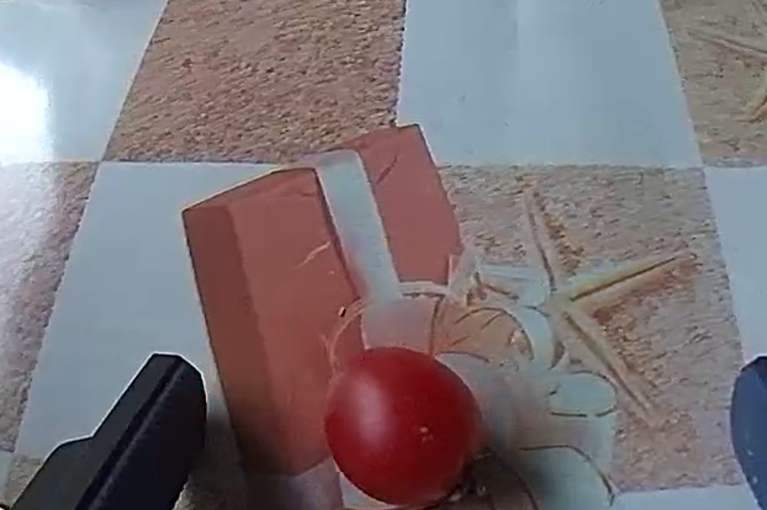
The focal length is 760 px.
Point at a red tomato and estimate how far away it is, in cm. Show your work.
Location: (405, 424)
Opposite edges: (332, 385), (466, 466)
Span in pixels = √((466 − 332)² + (466 − 385)²) = 157 px
Real span ≈ 2.1 cm
Depth = focal length × real span / span in pixels = 760 × 2.1 / 157 = 10.2 cm
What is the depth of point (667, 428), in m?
0.114
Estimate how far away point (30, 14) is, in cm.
18.5
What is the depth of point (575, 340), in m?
0.125
